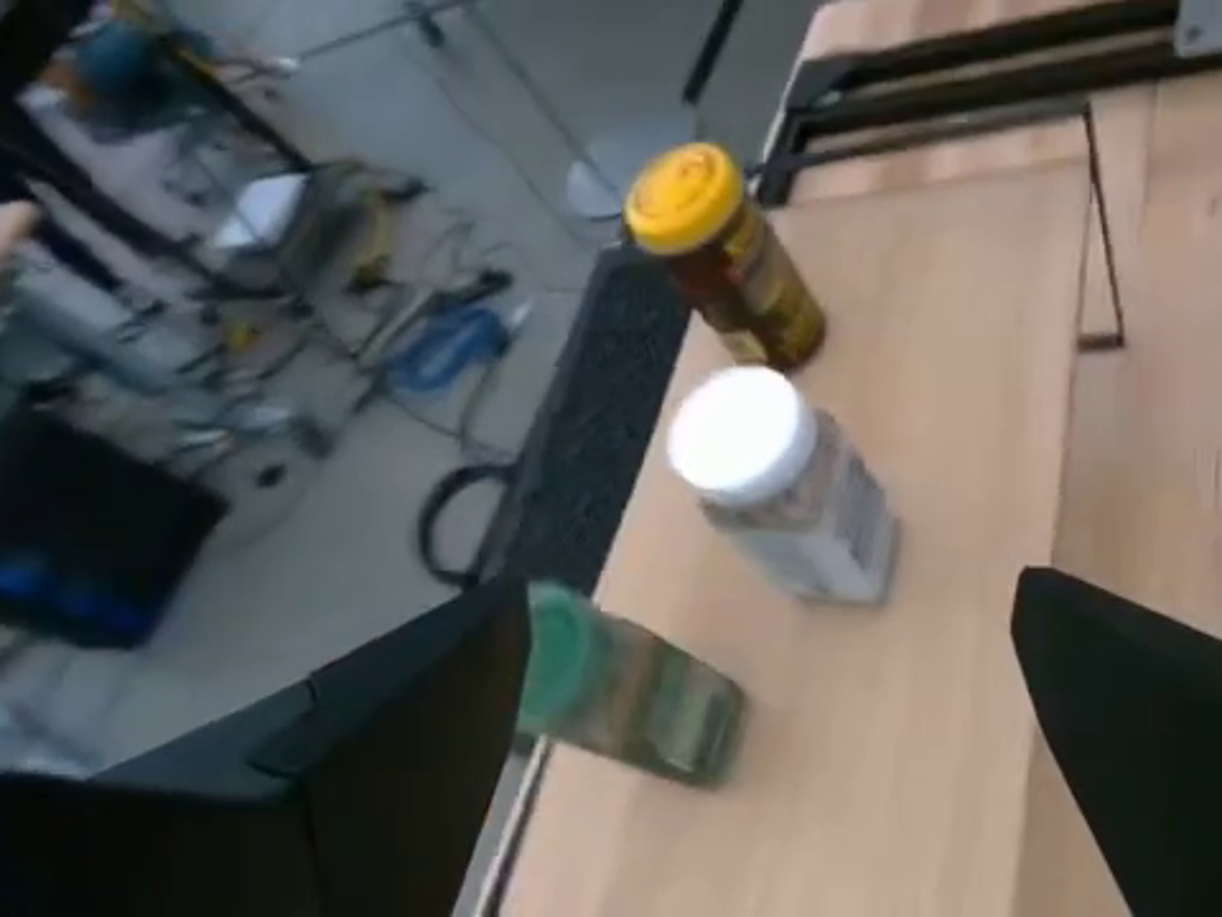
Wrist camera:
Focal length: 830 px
Scanning the photo from the right edge inward, does the white-lidded jar seen at 762,454 show up earlier than the green lid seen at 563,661?
=> yes
Which direction, right or left as seen in the image, should the white-lidded jar seen at 762,454 be nudged to get it closer to the green lid?
=> left
